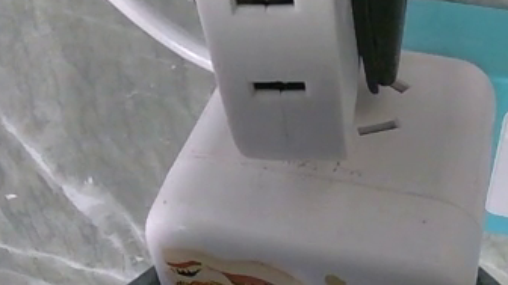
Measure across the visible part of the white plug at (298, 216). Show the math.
Physical size ≈ 5.6 cm
Opposite edges: (159, 193), (480, 246)
Apparent size = √((480 − 159)² + (246 − 193)²) = 325 px
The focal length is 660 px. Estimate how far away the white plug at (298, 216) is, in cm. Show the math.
Distance = focal length × physical size ÷ apparent size = 660 × 5.6 ÷ 325 = 11.4 cm
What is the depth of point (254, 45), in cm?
8.1
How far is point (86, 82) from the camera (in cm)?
22.1
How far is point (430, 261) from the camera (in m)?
0.107
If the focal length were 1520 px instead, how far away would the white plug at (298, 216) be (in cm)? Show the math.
Distance = focal length × physical size ÷ apparent size = 1520 × 5.6 ÷ 325 = 26.2 cm
